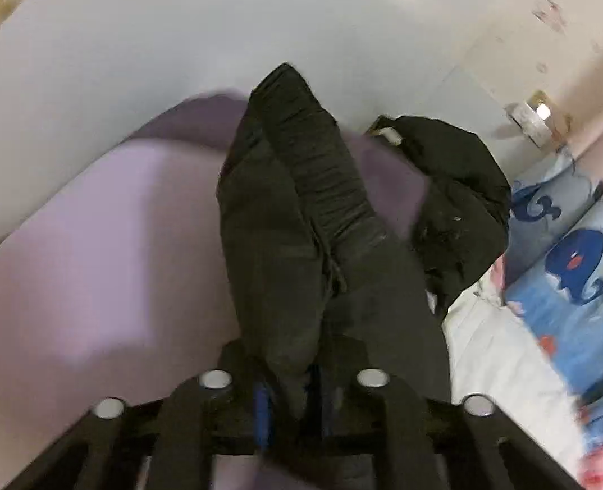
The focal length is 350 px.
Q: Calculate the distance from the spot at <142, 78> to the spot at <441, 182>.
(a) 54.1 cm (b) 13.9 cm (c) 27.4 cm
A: a
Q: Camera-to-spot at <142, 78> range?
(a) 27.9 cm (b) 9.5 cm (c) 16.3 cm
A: a
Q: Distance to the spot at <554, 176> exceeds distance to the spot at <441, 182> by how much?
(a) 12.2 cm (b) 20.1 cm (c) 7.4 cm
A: b
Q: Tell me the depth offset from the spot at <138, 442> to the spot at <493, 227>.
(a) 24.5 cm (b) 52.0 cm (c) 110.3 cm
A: b
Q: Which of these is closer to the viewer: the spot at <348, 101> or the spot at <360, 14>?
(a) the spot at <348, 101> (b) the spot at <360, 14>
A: b
